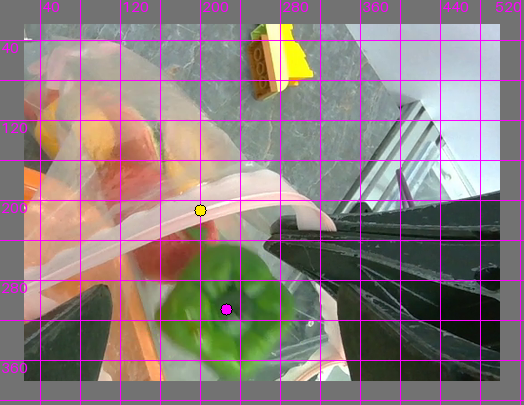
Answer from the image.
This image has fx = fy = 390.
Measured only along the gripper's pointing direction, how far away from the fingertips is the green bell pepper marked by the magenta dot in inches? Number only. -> 0.9
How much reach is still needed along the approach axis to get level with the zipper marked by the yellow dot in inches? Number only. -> 0.4
